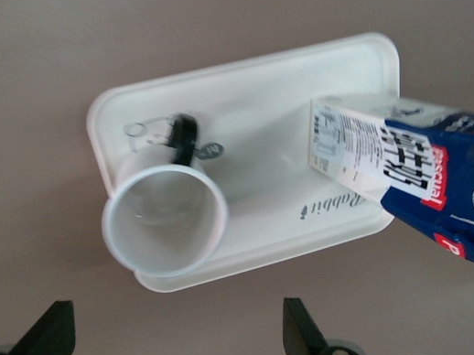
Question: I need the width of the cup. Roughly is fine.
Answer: about 9 centimeters

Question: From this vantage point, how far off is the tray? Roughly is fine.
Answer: about 35 centimeters

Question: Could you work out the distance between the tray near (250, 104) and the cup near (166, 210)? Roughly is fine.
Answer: about 13 centimeters

